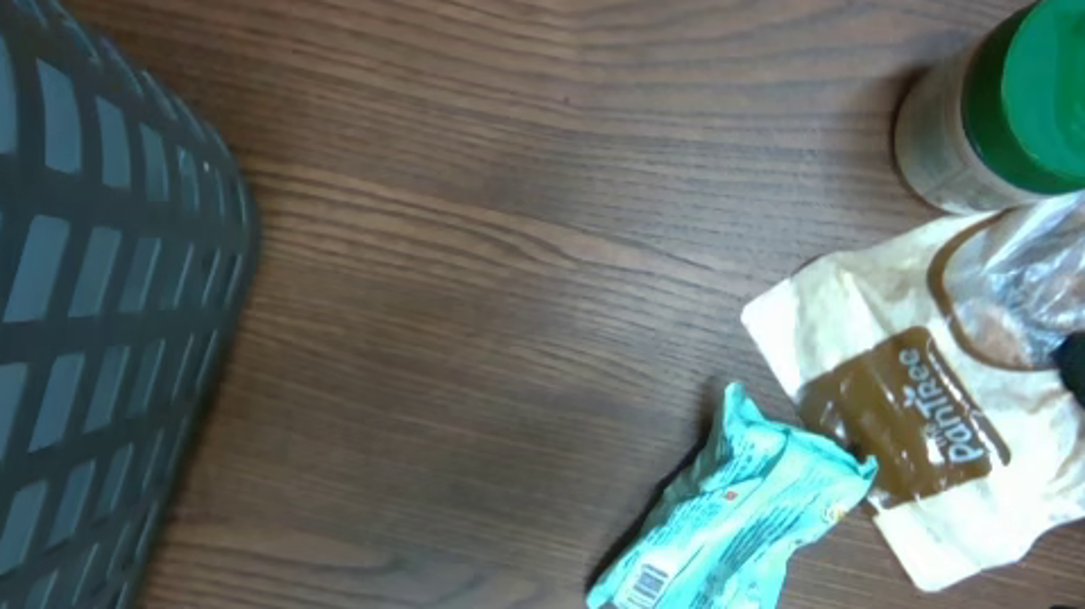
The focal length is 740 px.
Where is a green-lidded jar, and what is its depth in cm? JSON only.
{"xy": [1038, 118], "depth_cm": 23.9}
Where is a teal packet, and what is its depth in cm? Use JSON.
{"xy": [775, 483], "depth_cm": 30.7}
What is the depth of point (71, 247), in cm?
17.1
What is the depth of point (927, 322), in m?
0.33
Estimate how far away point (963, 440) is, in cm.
33.7
